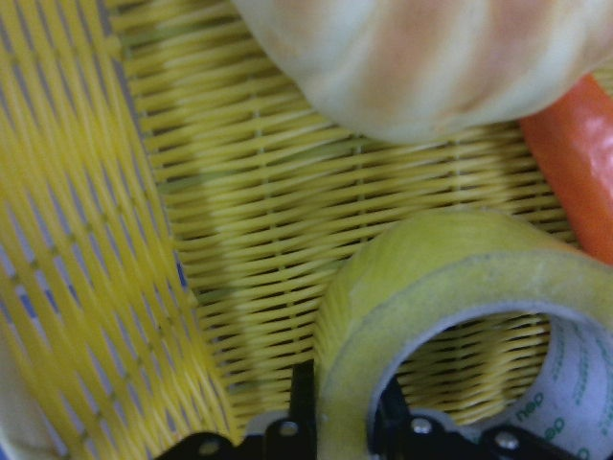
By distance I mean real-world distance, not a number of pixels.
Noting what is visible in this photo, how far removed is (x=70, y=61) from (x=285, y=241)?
0.279 feet

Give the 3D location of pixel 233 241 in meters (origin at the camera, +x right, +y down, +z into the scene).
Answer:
(-0.027, 0.004, 0.158)

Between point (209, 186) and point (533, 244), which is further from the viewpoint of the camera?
point (209, 186)

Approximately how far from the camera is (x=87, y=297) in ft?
0.407

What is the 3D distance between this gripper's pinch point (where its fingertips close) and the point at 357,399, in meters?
0.035

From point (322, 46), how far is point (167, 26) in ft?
0.183

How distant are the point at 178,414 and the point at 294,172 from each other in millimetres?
94

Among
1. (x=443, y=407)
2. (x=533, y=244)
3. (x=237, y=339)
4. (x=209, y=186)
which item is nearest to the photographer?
(x=533, y=244)

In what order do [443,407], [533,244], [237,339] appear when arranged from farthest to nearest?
1. [443,407]
2. [237,339]
3. [533,244]

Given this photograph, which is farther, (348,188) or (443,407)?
(443,407)

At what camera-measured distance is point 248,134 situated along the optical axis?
146mm

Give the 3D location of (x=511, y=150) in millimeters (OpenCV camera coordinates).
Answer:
(73, -28, 159)

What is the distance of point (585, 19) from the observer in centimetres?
10.4

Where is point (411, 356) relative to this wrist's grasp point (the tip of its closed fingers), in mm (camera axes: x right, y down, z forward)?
(31, -5, 26)

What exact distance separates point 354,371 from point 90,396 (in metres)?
0.073

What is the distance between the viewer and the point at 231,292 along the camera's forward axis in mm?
166

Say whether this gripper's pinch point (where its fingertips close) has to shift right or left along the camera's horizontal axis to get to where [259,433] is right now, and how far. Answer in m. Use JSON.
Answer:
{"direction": "left", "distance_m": 0.025}

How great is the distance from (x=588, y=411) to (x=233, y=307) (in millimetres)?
132

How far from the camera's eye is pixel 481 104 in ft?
0.357

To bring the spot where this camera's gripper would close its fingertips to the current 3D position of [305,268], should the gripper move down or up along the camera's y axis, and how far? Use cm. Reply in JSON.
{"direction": "up", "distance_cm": 4.3}

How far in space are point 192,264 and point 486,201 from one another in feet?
0.359

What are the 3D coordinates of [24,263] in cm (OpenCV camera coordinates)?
(-6.9, 0.8, 10.7)

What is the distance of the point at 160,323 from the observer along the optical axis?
0.151 meters

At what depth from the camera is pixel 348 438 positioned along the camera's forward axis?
0.129 m

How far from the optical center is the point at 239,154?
0.148m

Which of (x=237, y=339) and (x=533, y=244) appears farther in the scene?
(x=237, y=339)

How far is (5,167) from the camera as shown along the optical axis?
103 mm
